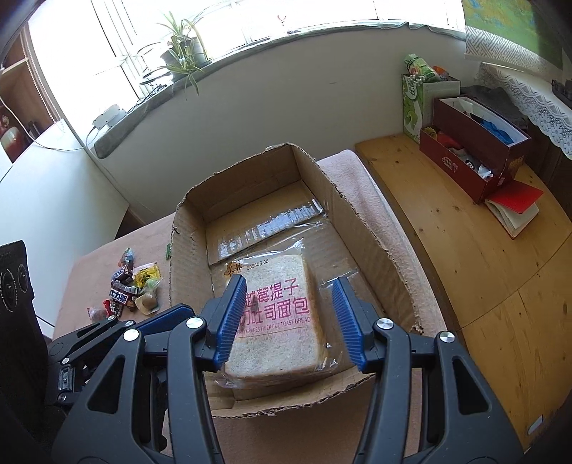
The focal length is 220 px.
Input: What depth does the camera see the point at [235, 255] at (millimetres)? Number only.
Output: 255
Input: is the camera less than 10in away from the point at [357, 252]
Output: yes
